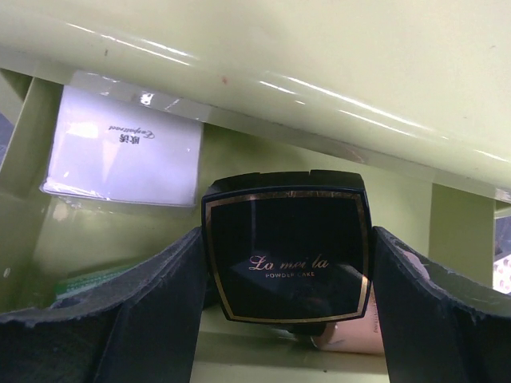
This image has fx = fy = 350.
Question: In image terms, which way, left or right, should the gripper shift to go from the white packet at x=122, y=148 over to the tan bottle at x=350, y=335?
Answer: right

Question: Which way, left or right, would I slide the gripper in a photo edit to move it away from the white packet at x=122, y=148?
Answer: right

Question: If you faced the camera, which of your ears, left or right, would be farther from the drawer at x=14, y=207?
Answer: left

